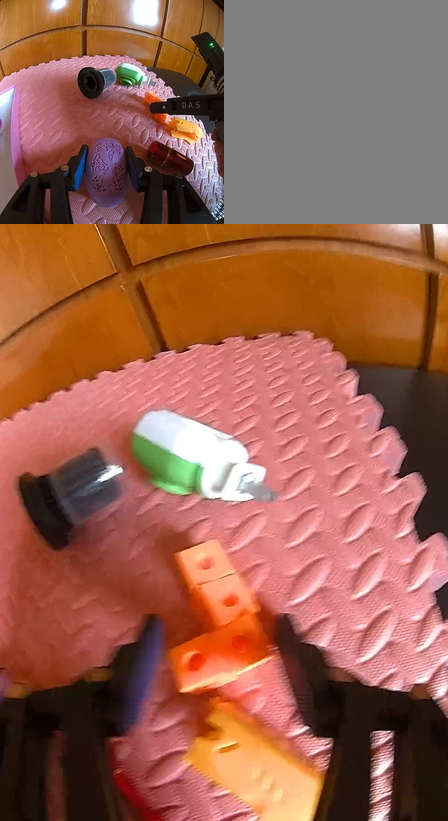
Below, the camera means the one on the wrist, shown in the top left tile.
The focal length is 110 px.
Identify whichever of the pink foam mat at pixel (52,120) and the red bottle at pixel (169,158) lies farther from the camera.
pink foam mat
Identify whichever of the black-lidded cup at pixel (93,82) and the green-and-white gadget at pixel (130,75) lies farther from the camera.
green-and-white gadget
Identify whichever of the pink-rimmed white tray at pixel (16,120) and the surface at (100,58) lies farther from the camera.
surface at (100,58)
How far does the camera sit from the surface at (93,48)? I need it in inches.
14.7
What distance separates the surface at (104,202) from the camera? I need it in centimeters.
6.6
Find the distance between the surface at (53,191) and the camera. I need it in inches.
1.7
